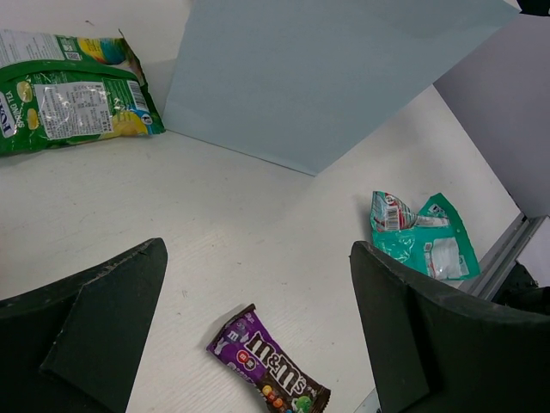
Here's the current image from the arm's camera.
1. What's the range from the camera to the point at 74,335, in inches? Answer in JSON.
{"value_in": 3.2}
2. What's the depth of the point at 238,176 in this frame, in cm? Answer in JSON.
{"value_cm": 40.3}
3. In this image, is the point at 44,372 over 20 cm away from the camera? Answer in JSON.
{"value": false}
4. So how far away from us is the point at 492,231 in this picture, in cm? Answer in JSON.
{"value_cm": 59.8}
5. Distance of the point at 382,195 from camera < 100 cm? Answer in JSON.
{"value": true}
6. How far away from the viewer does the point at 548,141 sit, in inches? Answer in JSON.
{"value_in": 25.2}
